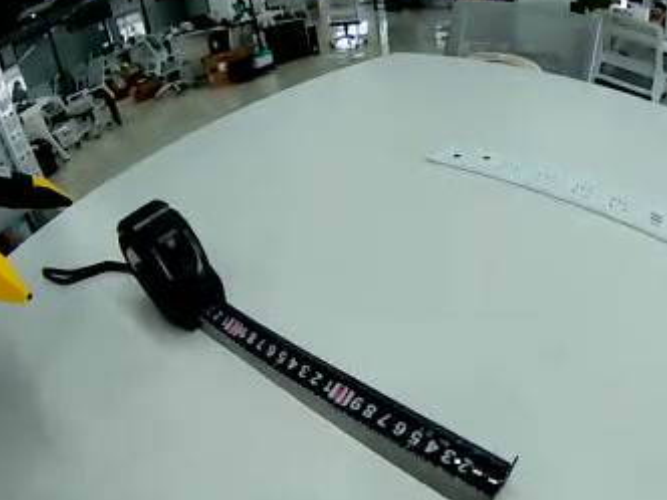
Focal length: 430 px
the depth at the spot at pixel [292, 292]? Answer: 32.5 cm.
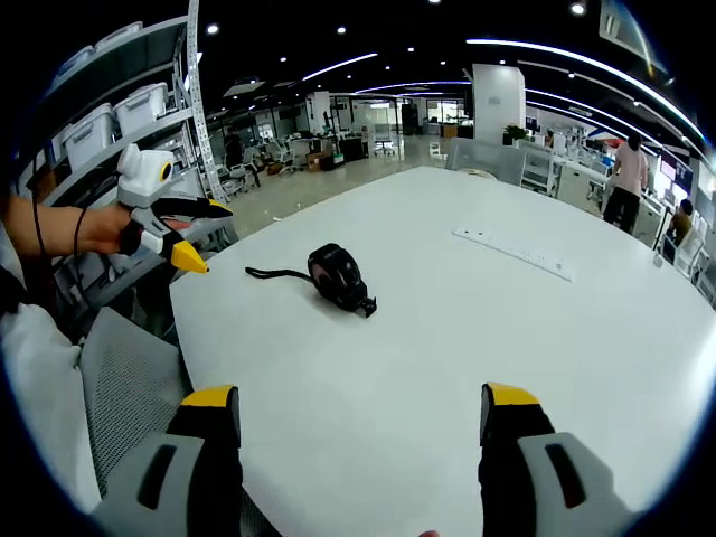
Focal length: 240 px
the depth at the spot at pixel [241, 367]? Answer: 28.1 cm.
